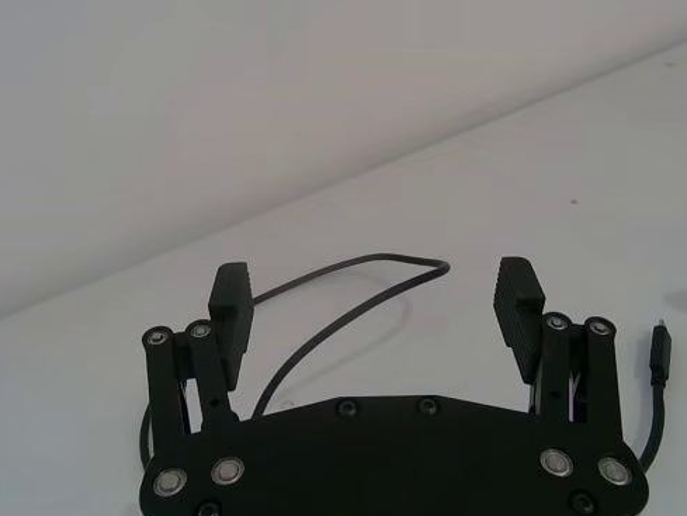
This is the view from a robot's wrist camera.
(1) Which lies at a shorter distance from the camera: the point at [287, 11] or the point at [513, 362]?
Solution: point at [513, 362]
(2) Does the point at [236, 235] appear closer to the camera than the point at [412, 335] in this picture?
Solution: no
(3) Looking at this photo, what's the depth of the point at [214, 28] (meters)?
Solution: 0.411
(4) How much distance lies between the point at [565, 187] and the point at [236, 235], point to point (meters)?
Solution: 0.282
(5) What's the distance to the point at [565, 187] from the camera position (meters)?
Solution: 0.433
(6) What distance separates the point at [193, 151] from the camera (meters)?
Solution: 0.461
